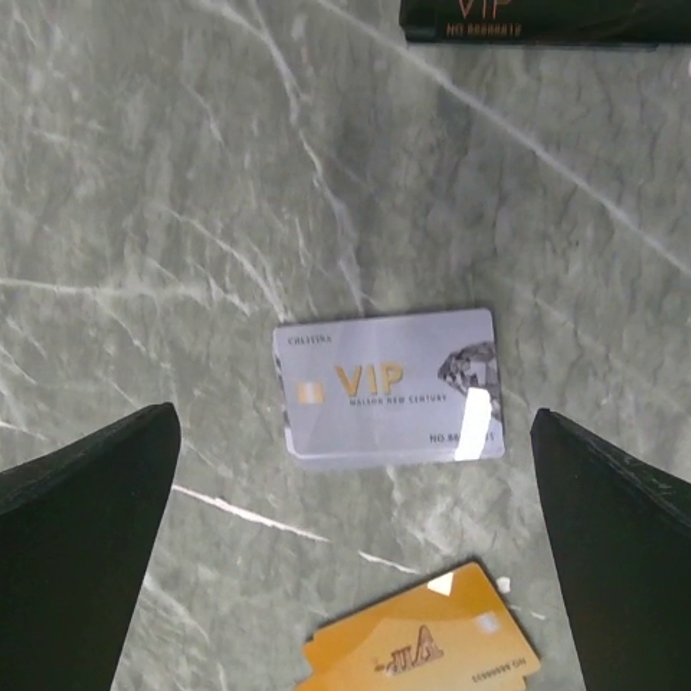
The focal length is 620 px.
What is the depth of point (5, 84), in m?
0.260
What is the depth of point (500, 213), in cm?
22.4
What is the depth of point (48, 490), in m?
0.092
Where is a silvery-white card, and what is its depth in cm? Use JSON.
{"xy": [390, 377], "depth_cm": 24.2}
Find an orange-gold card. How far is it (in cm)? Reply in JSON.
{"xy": [436, 639], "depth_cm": 26.3}
